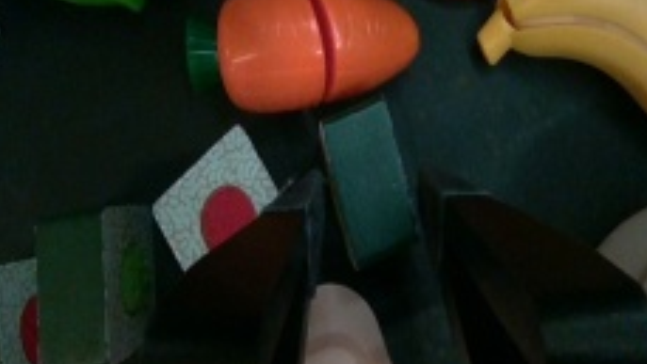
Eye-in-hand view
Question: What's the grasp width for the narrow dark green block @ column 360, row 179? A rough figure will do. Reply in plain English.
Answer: Somewhere near 0.02 m.

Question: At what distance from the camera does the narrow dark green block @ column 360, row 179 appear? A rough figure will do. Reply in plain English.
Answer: I'd estimate 0.13 m.

